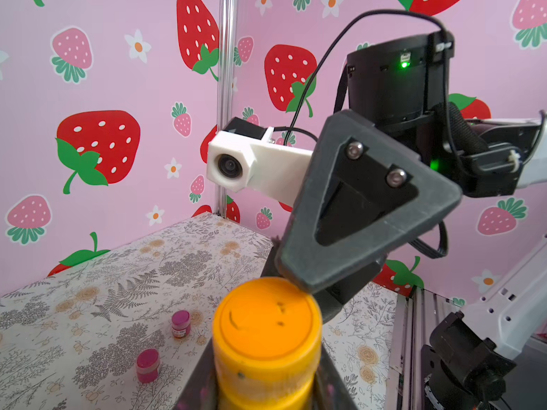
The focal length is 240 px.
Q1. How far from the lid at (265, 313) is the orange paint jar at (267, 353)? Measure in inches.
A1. 0.4 in

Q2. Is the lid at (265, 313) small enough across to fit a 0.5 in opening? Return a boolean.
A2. false

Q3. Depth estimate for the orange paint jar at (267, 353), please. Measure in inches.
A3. 2.4 in

